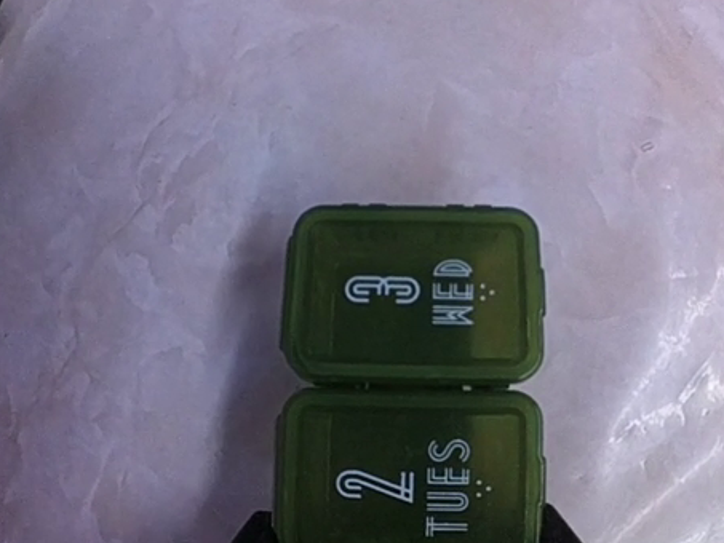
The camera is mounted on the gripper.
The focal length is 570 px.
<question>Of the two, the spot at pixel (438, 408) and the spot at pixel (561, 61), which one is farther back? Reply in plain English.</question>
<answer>Comparing the spot at pixel (438, 408) with the spot at pixel (561, 61), the object at greater depth is the spot at pixel (561, 61).</answer>
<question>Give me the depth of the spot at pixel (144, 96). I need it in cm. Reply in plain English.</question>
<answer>The picture puts the spot at pixel (144, 96) at a depth of 12.8 cm.</answer>
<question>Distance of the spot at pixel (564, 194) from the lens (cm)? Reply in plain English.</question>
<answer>The scene depth at the spot at pixel (564, 194) is 11.5 cm.</answer>
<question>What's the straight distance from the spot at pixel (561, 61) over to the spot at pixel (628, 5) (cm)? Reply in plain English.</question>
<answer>Measured in 3D, the distance from the spot at pixel (561, 61) to the spot at pixel (628, 5) is 3.1 cm.</answer>
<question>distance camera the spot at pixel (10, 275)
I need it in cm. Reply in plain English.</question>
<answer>The scene depth at the spot at pixel (10, 275) is 11.9 cm.</answer>
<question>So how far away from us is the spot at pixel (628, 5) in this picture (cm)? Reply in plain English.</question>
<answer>The scene depth at the spot at pixel (628, 5) is 12.7 cm.</answer>
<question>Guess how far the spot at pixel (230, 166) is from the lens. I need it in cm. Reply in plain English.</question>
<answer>The distance from the camera to the spot at pixel (230, 166) is 12.2 cm.</answer>
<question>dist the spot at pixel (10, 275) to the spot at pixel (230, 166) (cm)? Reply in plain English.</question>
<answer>The distance of the spot at pixel (10, 275) from the spot at pixel (230, 166) is about 6.2 cm.</answer>
